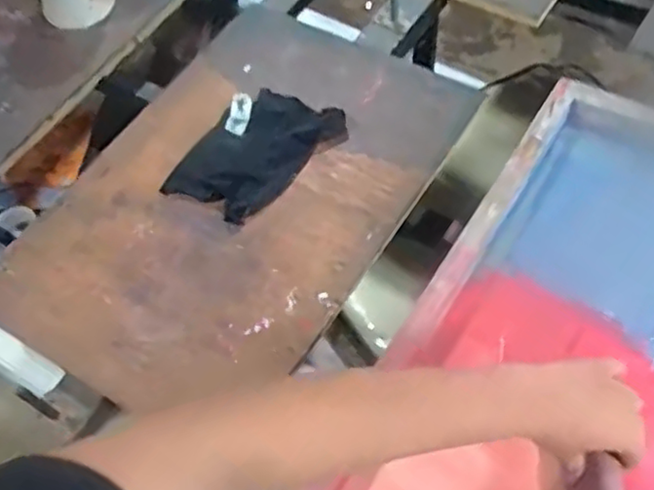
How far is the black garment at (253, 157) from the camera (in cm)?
82.9
